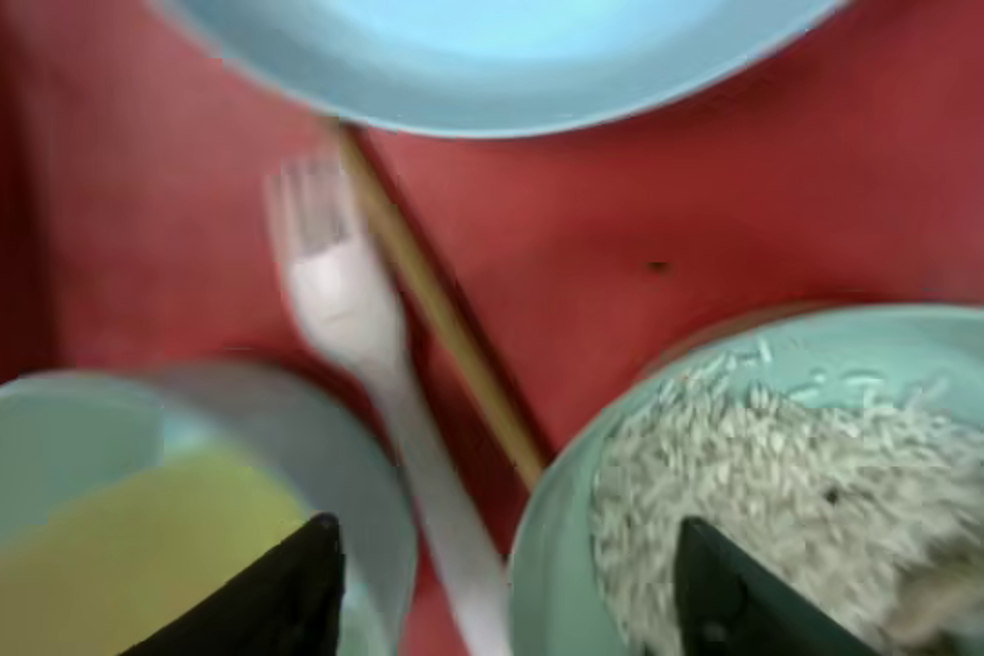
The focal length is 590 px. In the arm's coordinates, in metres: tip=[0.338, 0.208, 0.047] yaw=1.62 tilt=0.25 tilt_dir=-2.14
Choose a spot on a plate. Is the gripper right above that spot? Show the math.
Plate: pixel (487, 70)
Going straight down, the gripper lands at: (555, 404)
Gap right in the picture ≈ -0.016 m
Gap up in the picture ≈ 0.077 m
Picture right, in the arm's axes = (cos(yaw), sin(yaw)) = (cos(1.62), sin(1.62)) = (-0.049, 0.999)
Picture up, in the arm's axes = (-sin(yaw), cos(yaw)) = (-0.999, -0.049)
Move = gap right × picture right + gap up × picture up = -0.016 × (-0.049, 0.999) + 0.077 × (-0.999, -0.049) = (-0.076, -0.020) m
Goal = tip + move = (0.338, 0.208) + (-0.076, -0.020) = (0.262, 0.188) m
Distance to move = √((-0.076)² + (-0.020)²) = 0.079 m
Lined up (within 0.02 m)? 0.079 ≥ 0.02, so no
